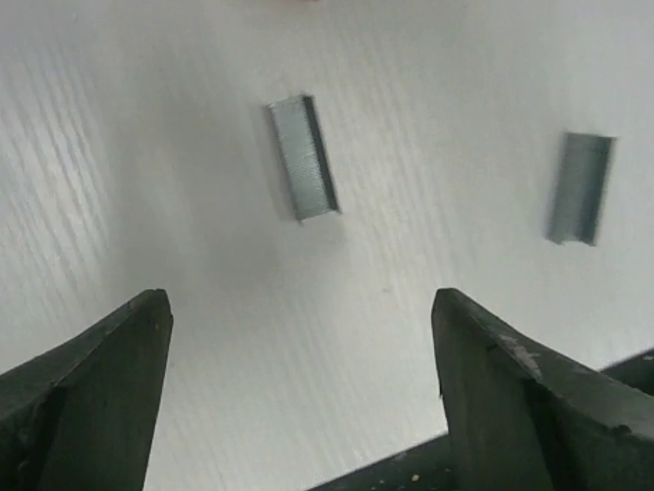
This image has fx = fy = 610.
1. quick check: point (402,191) or point (47,476) closer to cam?
point (47,476)
2. what's the real distance point (47,476) to point (167,425)
Report lengths in centimetres. No need to be exact.
12 centimetres
3. Which one is closer to the lens, point (551,364) or point (636,123), in this image?
point (551,364)
4. How far does point (151,225) lie from the point of view of this shot? Report lengths in centimetres. No need to be exact.
18 centimetres
5. what depth is point (167,425) at
Report lengths in centimetres. No need to be exact.
19 centimetres
